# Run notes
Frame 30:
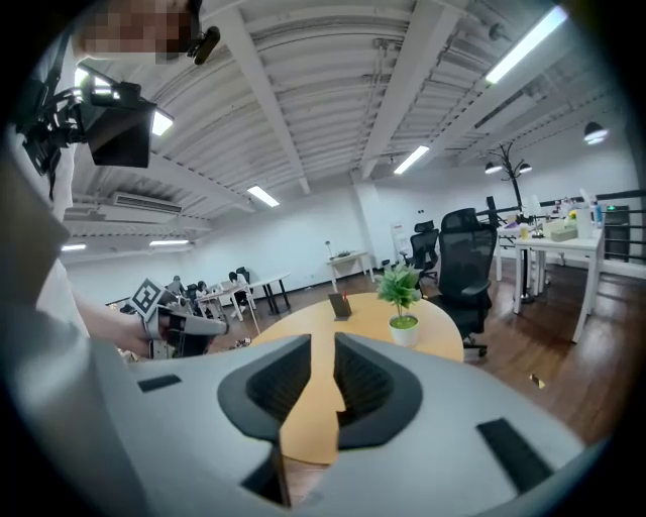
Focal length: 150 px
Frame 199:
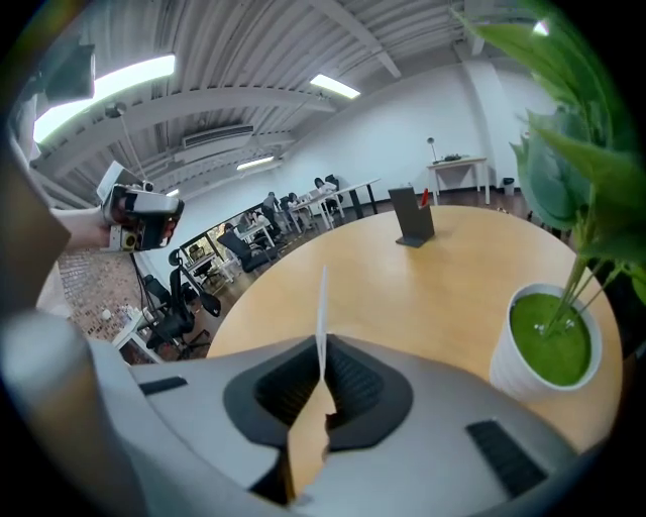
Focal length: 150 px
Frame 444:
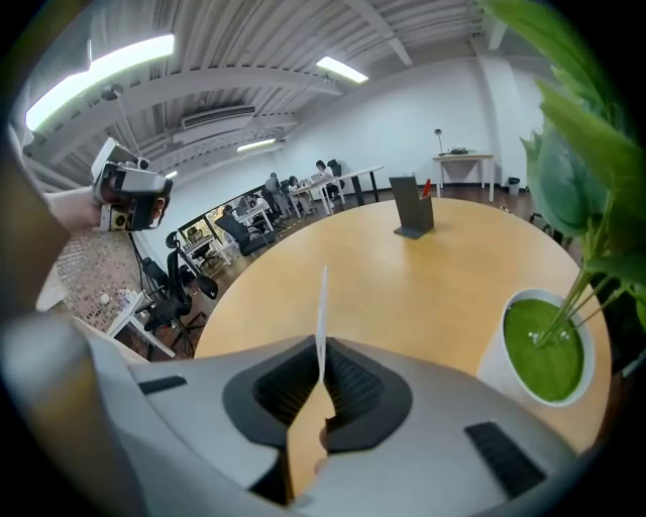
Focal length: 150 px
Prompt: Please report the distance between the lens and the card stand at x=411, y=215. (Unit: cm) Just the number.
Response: 37

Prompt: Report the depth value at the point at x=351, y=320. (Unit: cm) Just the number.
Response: 25

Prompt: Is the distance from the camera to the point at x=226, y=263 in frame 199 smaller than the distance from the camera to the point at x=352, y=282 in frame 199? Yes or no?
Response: No.

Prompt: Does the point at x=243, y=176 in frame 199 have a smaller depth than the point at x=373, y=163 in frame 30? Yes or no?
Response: No.

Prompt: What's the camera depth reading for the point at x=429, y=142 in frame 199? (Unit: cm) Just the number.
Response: 203

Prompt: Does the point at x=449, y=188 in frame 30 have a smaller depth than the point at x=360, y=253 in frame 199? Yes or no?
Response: No.

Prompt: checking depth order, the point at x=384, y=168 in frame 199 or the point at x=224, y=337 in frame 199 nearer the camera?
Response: point at x=224, y=337 in frame 199

